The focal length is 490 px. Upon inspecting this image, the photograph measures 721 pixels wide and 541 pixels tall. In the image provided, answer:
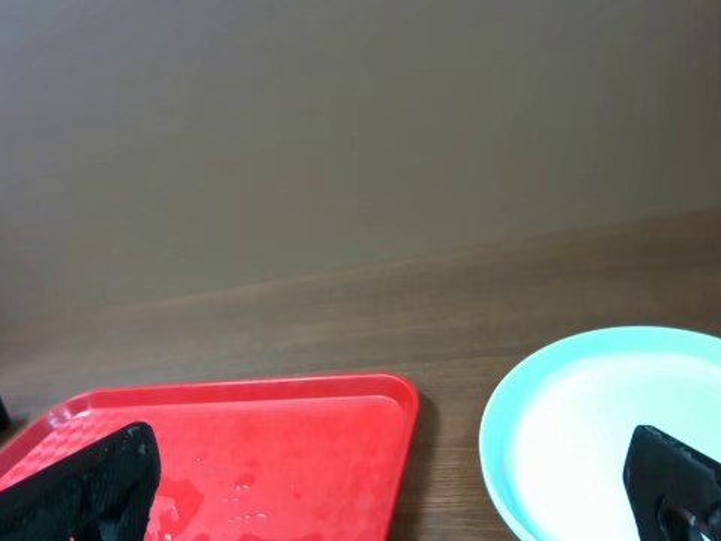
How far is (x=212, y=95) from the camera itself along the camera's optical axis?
60.9 centimetres

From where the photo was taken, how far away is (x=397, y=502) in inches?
11.81

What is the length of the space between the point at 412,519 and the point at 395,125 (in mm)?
424

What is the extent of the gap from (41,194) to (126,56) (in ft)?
0.903

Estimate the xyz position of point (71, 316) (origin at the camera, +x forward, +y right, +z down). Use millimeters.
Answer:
(842, -481, 76)

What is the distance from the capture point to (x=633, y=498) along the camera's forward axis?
0.294 feet

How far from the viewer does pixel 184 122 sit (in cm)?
63.5

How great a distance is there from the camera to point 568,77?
50.0 cm

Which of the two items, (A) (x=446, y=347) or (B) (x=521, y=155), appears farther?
(B) (x=521, y=155)

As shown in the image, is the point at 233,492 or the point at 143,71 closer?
the point at 233,492

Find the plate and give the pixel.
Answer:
[667,429]

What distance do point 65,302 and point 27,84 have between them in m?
0.352

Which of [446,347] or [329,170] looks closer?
[446,347]

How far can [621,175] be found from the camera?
0.531 m

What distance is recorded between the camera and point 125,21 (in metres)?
0.593

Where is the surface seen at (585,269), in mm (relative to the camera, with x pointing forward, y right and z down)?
(486, 231, -1)

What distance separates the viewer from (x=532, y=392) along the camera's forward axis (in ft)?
1.073

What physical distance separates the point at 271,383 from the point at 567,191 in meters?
0.391
